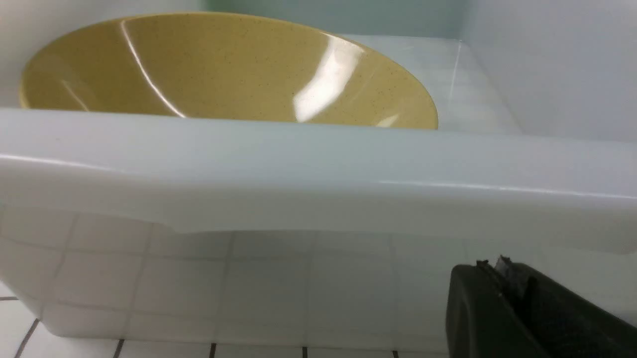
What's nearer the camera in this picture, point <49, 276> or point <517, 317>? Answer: point <517, 317>
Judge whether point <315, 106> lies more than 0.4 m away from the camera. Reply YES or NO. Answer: NO
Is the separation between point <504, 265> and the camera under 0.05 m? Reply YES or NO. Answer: NO
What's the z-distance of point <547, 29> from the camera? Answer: 0.391 m
